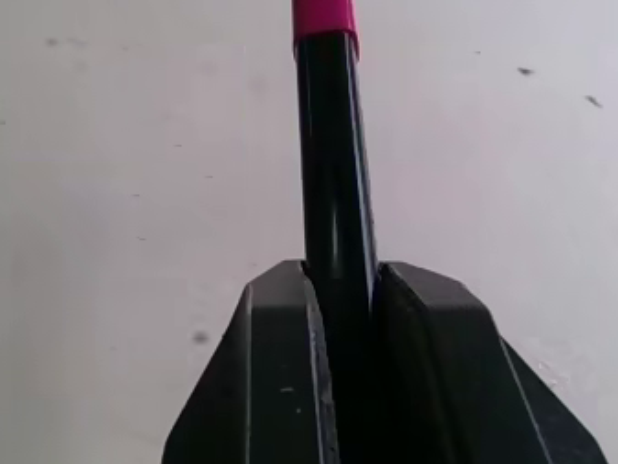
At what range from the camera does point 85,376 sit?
143mm

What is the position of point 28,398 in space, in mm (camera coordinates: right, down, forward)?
(-56, 33, 138)

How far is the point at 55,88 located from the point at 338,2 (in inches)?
3.84

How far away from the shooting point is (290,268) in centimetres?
9.6

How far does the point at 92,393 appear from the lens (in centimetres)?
14.1

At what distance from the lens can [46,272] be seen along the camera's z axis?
153mm

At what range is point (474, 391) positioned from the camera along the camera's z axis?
6.6cm

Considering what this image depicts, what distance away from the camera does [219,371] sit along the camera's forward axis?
0.071m

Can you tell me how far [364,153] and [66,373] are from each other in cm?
8.1

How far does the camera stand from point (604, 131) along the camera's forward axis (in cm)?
21.6

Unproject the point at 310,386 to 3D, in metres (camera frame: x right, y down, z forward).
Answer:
(0.000, 0.014, 0.066)

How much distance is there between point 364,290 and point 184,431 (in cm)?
3.3

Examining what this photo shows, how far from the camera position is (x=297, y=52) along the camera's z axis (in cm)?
10.7

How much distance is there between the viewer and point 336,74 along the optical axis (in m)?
0.104

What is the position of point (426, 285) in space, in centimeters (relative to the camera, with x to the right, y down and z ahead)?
(1.3, 0.6, 8.6)
